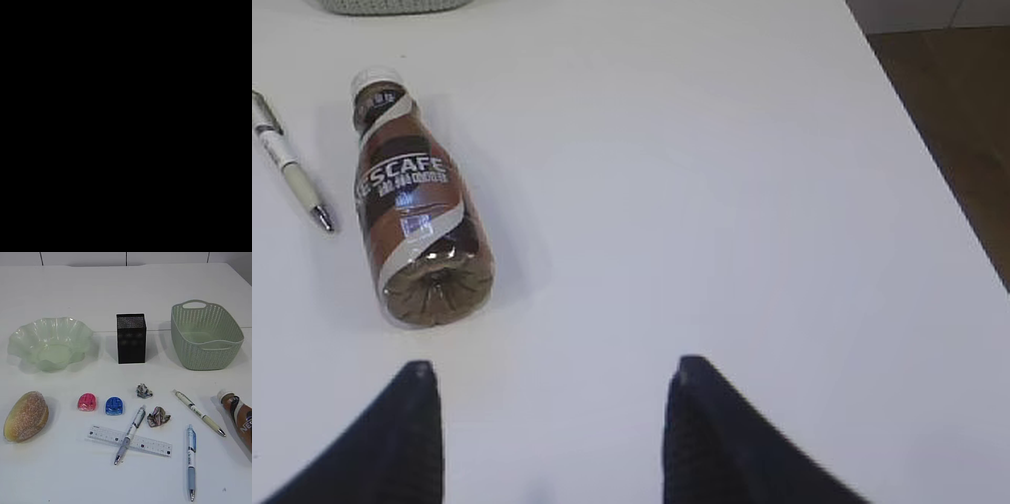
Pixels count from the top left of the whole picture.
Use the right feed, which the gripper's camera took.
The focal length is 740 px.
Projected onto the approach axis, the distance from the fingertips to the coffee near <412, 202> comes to 9.1 in.
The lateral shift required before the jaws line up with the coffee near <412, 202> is 2.4 in left.
